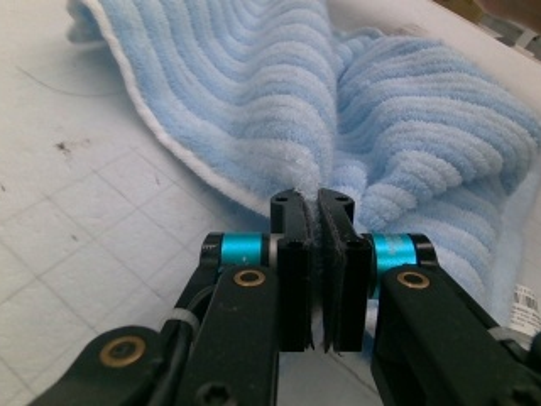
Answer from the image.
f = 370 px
(1) What distance separates the surface at <366, 161> from the camera?
Solution: Roughly 17.3 centimetres.
(2) What depth would a depth sensor at the camera report for the surface at <261, 310>?
Solution: Roughly 6.2 centimetres.
(3) I'd like to know the distance between the surface at <284, 110> and the surface at <264, 301>.
Solution: Roughly 10.5 centimetres.
(4) distance camera the surface at <264, 301>
Solution: Roughly 6.5 centimetres.
(5) How far into the scene is the surface at <19, 110>, counting from the camera?
Solution: Roughly 15.2 centimetres.
(6) ok so the surface at <281, 246> and the surface at <284, 110>, which one is further away from the camera in this shot
Solution: The surface at <284, 110>.
(7) how far away is the surface at <371, 82> from the surface at <366, 161>
Solution: Roughly 5.0 centimetres.
